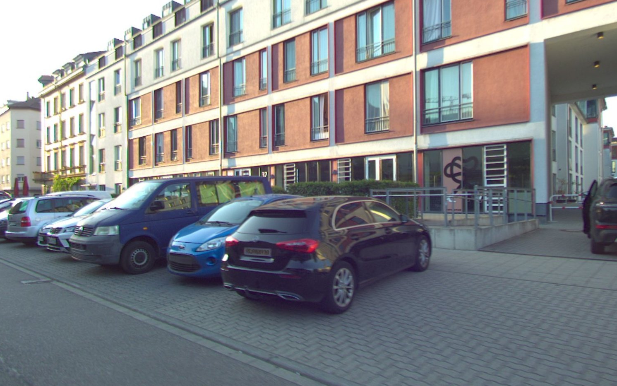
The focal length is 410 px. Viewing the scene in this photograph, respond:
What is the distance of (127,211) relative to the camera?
27.3 feet

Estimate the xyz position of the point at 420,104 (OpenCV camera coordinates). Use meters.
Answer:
(4.91, -3.75, 17.92)

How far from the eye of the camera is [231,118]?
1100 inches

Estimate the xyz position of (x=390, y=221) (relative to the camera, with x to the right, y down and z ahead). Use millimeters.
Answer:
(1264, 426, 6375)

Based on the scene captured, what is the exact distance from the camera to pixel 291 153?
2347cm

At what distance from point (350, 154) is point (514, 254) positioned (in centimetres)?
1254

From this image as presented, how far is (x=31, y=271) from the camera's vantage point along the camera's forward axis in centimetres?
913

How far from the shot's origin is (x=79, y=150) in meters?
46.6

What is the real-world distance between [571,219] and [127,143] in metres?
34.9

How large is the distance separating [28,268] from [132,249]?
326 cm

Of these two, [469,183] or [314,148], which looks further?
[314,148]

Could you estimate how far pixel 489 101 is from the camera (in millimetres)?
15997

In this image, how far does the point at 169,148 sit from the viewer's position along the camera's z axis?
32.9 metres

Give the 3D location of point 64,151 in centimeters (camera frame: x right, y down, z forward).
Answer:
(-2915, -481, 4990)

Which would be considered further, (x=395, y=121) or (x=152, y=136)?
(x=152, y=136)

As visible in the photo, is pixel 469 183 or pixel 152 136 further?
pixel 152 136

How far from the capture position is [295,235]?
4810 millimetres

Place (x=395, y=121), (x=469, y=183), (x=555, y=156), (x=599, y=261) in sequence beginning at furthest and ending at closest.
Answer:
(x=555, y=156)
(x=395, y=121)
(x=469, y=183)
(x=599, y=261)

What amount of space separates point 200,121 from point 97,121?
61.8 feet

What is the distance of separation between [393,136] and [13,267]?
48.4 ft

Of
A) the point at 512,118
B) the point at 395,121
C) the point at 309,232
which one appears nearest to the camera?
the point at 309,232

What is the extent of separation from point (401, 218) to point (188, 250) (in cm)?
356

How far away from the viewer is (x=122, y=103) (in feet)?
126
